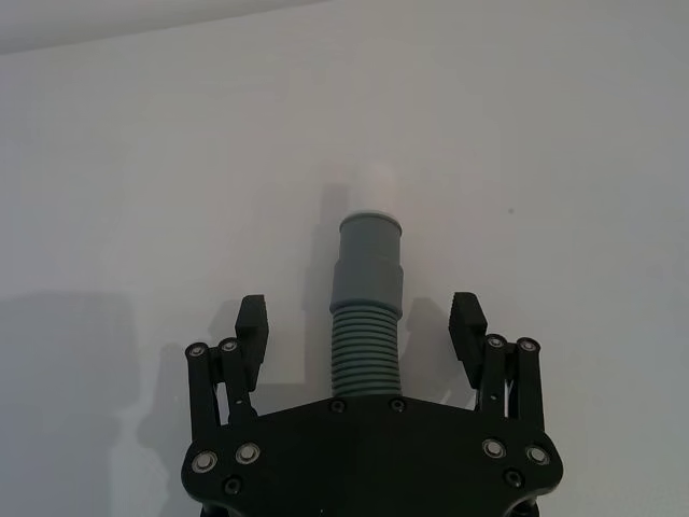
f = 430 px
1. Estimate, in the real 3D scene, the distance from pixel (458, 175) to pixel (33, 264). (Unit: mm) Format: JSON
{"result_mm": 221}
2. Can you tell how far pixel (458, 175) is from the camera (mm)? Format: JSON
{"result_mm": 224}
3. Is pixel (33, 264) more distant from the camera than 400 mm? Format: JSON
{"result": false}
4. Judge whether pixel (23, 144) lies more than 340 mm away from the camera. Format: JSON
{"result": false}
5. Which one is more distant from the lens: pixel (535, 170) or pixel (574, 460)? Format: JSON
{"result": "pixel (535, 170)"}
6. what depth is pixel (308, 352) at
(Unit: mm) Format: JSON
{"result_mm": 183}
7. distance from camera to pixel (459, 149) (mm)? Format: JSON
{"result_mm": 233}
